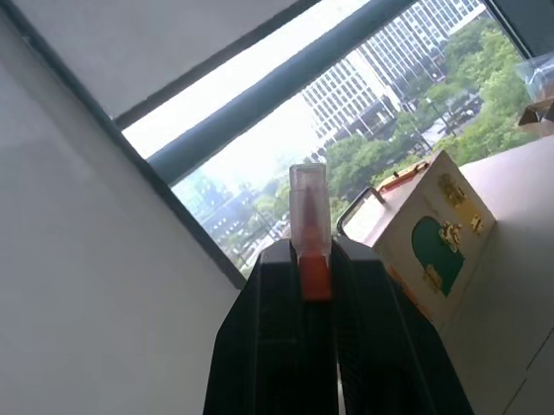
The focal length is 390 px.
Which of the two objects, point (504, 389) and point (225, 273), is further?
point (225, 273)

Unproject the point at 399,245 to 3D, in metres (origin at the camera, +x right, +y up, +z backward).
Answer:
(0.126, -0.039, -0.403)

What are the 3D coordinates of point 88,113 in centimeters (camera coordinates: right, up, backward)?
(-35.3, 17.7, -72.3)

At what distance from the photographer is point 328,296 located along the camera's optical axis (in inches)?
3.22

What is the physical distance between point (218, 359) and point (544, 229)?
48.5cm

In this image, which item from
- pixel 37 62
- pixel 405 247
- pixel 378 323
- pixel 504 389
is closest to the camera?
pixel 378 323

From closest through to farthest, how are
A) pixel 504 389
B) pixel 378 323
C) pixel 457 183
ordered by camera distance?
1. pixel 378 323
2. pixel 504 389
3. pixel 457 183

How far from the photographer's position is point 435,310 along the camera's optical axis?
40.5 centimetres

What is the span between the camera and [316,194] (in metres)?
0.098

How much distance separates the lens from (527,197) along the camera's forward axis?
0.516 metres

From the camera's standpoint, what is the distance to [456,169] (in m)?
0.501

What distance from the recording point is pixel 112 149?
72.3 centimetres

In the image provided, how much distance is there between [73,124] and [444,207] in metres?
0.633

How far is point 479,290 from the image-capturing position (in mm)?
419

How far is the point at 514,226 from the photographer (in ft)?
1.580

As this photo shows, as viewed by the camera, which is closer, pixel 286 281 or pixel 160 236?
pixel 286 281

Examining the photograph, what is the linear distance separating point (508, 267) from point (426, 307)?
11.1cm

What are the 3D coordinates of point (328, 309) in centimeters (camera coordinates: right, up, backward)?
(1.1, -2.1, -8.1)

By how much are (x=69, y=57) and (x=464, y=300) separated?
738 millimetres

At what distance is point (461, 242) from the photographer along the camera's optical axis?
0.464 m

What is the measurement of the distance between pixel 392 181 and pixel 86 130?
1.801 feet

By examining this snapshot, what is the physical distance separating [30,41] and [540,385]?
85.3cm

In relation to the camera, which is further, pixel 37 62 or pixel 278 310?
pixel 37 62
